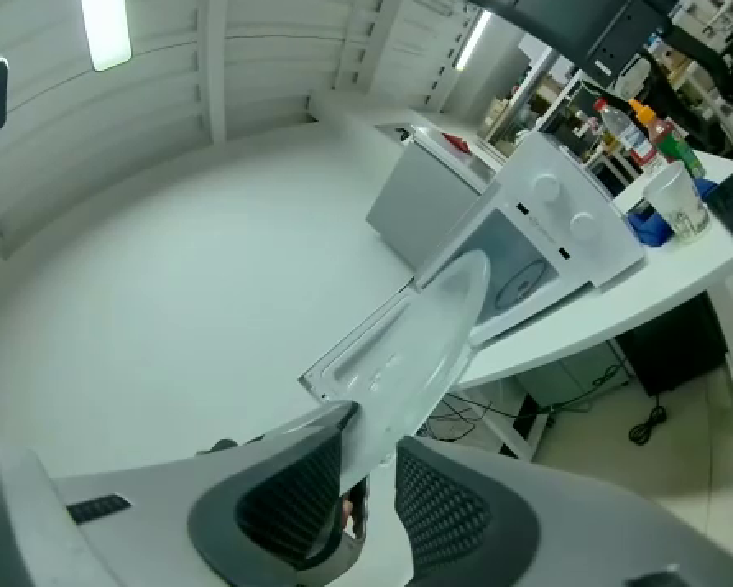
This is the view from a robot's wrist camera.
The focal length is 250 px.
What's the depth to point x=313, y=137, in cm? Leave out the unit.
200
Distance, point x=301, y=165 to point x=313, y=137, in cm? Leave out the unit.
50
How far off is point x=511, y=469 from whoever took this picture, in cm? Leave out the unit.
6
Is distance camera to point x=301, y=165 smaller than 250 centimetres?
Yes.
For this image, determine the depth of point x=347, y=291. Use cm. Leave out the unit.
126
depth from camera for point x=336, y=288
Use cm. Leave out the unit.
125
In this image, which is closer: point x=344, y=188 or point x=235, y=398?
point x=235, y=398
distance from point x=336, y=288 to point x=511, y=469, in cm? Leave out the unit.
121
